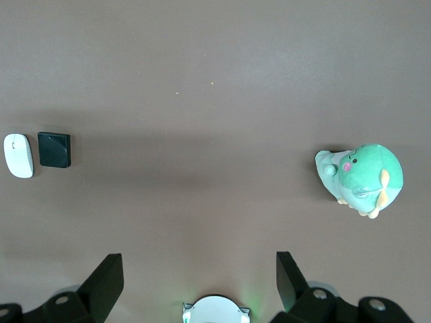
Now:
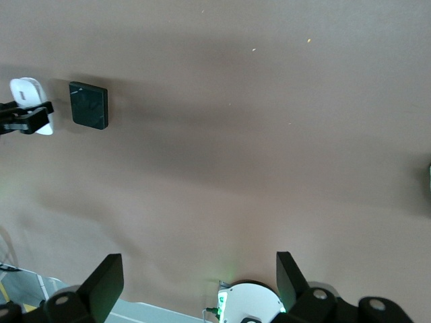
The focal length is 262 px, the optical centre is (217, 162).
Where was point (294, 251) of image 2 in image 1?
[240, 253]
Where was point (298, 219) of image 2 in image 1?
[236, 222]
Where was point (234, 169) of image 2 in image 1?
[178, 186]
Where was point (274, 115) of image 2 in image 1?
[200, 137]
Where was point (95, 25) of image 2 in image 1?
[61, 88]
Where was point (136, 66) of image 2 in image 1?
[93, 114]
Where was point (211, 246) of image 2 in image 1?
[169, 265]
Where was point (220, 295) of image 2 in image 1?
[185, 317]
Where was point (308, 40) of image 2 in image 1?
[212, 83]
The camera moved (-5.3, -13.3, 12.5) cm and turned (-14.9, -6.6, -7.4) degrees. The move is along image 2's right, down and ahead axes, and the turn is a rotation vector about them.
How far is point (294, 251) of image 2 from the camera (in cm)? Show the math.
In image 1: (240, 253)
Lens distortion: small
With the camera's turn undone = (240, 253) rotated by (14.9, 6.6, 7.4) degrees = (262, 186)
Parallax in y = 186 - 251 = -65 px
Pixels from centre = 186 - 162 = 24 px
Depth = (focal length × move down - pixels from centre × move ahead) / parallax = (262 × (-13.3) - 24 × 12.5) / (-65) = (-3484.6 - 300) / (-65) = -3784.6 / (-65) = 58.2 cm
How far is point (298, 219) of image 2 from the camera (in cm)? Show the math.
In image 1: (236, 222)
Lens distortion: small
With the camera's turn undone = (236, 222) rotated by (14.9, 6.6, 7.4) degrees = (262, 157)
Parallax in y = 157 - 219 = -62 px
Pixels from centre = 157 - 162 = -5 px
Depth = (focal length × move down - pixels from centre × move ahead) / parallax = (262 × (-13.3) - (-5) × 12.5) / (-62) = (-3484.6 - (-62.5)) / (-62) = -3422.1 / (-62) = 55.2 cm
